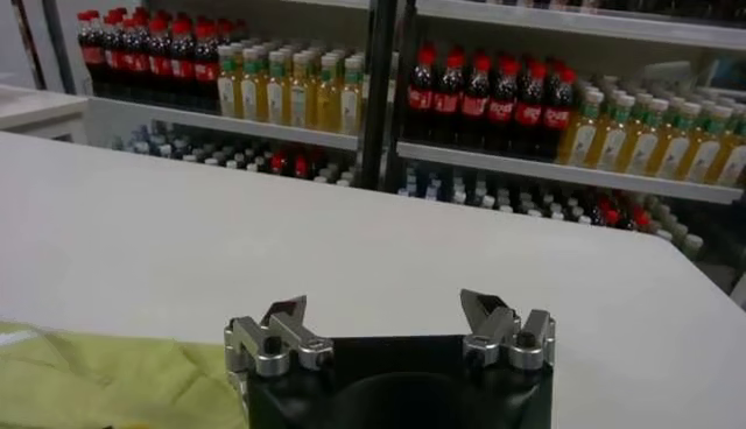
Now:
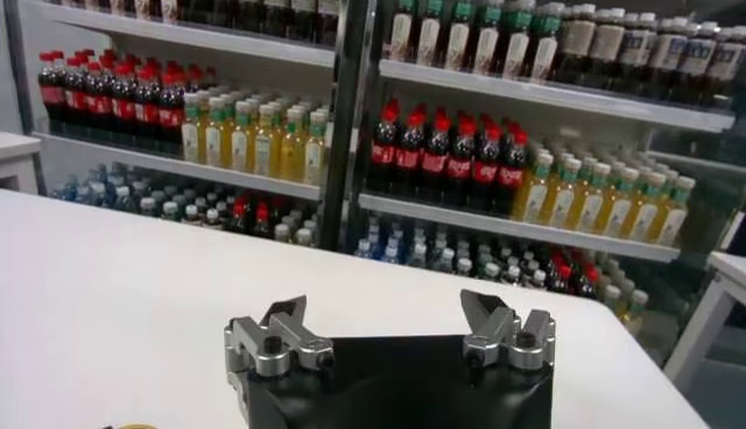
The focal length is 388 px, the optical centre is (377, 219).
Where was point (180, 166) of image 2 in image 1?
[218, 121]
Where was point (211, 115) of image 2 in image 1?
[245, 68]
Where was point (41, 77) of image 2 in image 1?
[80, 38]
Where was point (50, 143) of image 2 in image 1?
[96, 105]
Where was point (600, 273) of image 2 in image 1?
[650, 218]
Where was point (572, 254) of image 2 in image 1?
[619, 200]
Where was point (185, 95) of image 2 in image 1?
[219, 48]
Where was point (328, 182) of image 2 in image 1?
[365, 133]
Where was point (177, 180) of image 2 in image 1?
[216, 136]
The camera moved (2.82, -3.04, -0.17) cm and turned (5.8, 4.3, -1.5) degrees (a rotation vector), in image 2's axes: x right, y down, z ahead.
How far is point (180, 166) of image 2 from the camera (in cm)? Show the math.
In image 1: (218, 121)
Lens distortion: small
Without the rotation = (218, 121) rotated by (-5.8, -4.3, 1.5) degrees = (189, 155)
Shift in y = 155 - 166 = -11 px
Pixels from centre = 155 - 219 = -64 px
Depth = (focal length * move down - pixels from centre * move ahead) / shift = (388 * (-3.04) - (-64) * (-0.17)) / (-11) = (-1179.52 - 10.88) / (-11) = -1190.4 / (-11) = 108.2 cm
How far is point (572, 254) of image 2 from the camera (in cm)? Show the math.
In image 1: (619, 200)
Lens distortion: small
Without the rotation = (619, 200) rotated by (-5.8, -4.3, 1.5) degrees = (580, 245)
Shift in y = 245 - 254 = -9 px, too small to triangulate
Depth by eye: about 123.7 cm
